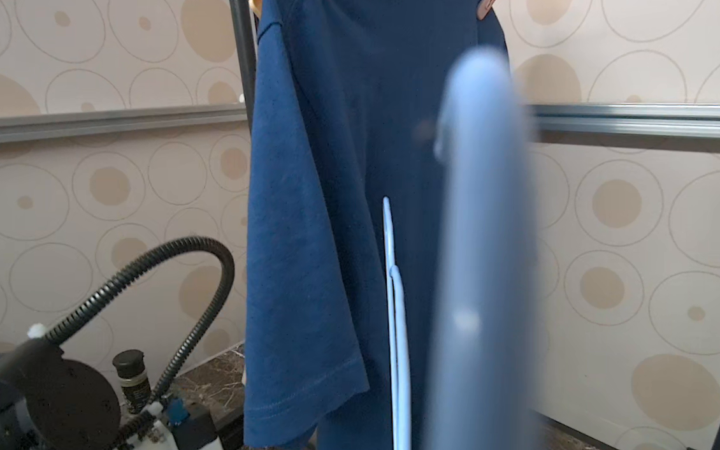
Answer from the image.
Report the point-to-point distance between pixel (659, 294) and pixel (569, 375). Report lengths in cm. Tell me briefly.
=> Straight line: 18.0 centimeters.
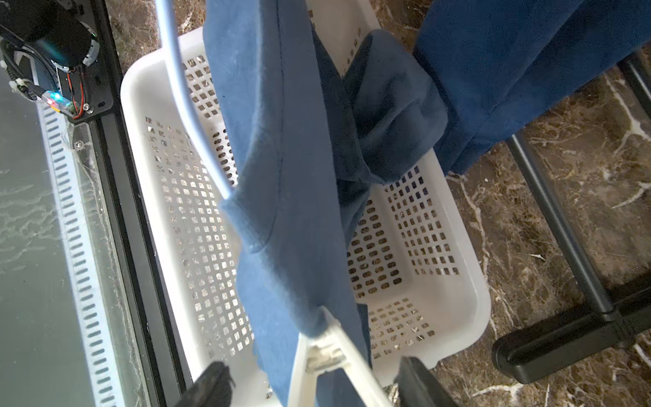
Report the point-to-point distance between pixel (247, 376) and pixel (640, 41). Report lengths in cm. Tell me briefly.
=> Straight line: 44.0 centimeters.
